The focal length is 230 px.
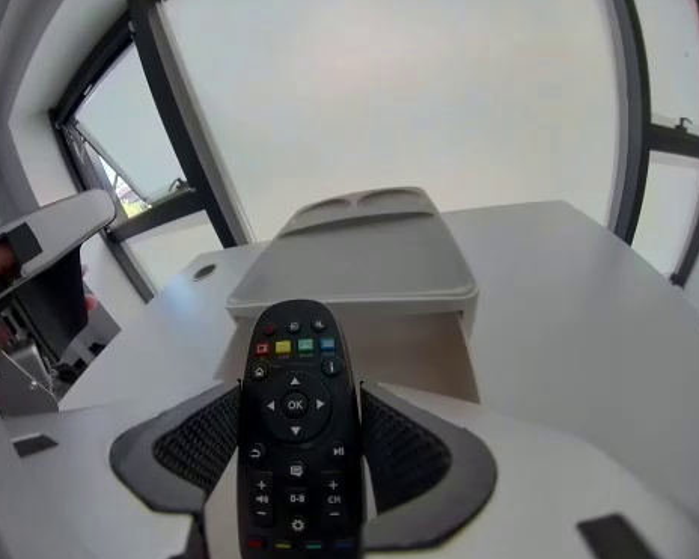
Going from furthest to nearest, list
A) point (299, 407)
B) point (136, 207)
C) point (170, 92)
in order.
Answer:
1. point (136, 207)
2. point (170, 92)
3. point (299, 407)

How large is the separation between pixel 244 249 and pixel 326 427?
19.65 inches

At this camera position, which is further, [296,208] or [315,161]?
[296,208]

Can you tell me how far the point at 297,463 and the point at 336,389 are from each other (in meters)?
0.033

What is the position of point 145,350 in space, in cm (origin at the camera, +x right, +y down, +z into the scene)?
(-31.4, 11.8, 26.0)

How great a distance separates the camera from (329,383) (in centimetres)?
9.3

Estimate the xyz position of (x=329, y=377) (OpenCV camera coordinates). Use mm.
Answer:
(-8, 42, 94)

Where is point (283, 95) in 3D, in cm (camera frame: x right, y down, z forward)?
(-18.4, -59.1, 58.1)

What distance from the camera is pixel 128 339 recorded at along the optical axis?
0.281m

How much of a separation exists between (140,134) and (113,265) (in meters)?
0.805

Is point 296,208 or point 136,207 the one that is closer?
point 296,208

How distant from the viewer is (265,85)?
21.97 inches

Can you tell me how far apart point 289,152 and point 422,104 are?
1.491 feet

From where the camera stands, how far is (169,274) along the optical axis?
3.609ft

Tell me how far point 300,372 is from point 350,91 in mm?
778

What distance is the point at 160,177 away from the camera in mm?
929

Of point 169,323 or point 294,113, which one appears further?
point 294,113

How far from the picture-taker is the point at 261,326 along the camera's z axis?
0.103 metres

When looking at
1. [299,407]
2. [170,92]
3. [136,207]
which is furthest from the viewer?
[136,207]

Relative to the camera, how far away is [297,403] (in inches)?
3.27

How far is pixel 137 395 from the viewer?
19.7cm

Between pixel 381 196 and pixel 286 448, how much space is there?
31.7 centimetres

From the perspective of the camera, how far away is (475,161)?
26.54 inches
